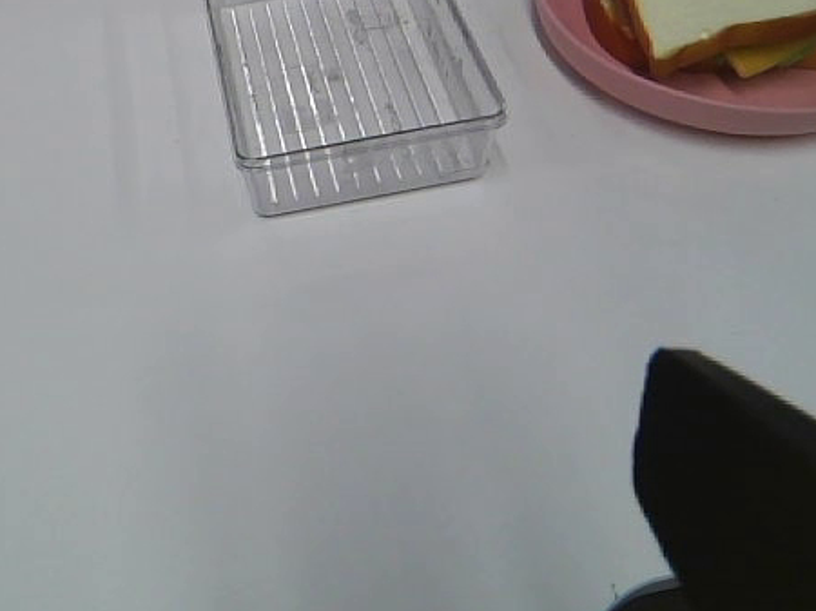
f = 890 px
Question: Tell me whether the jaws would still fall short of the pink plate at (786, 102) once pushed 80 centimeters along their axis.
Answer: nope

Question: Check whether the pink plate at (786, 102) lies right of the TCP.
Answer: yep

